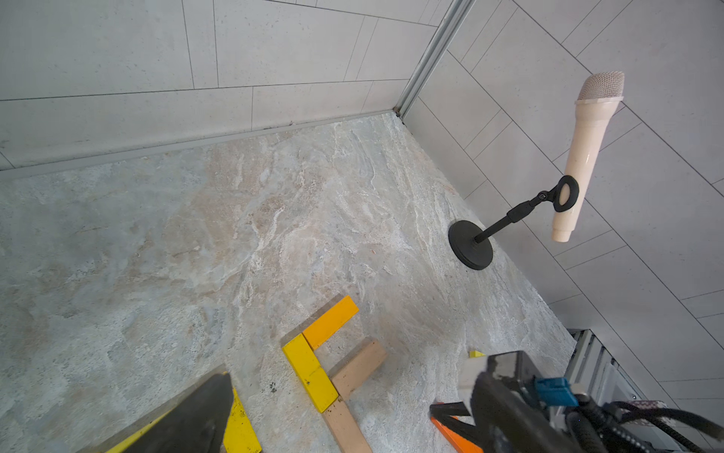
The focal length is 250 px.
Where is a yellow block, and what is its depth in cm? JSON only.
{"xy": [340, 313], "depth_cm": 37.7}
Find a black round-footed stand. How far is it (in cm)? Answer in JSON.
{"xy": [468, 239], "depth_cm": 56.4}
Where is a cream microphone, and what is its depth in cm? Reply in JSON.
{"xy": [602, 91], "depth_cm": 33.4}
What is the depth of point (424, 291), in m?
0.471
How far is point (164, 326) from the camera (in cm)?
30.0
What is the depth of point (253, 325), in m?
0.336
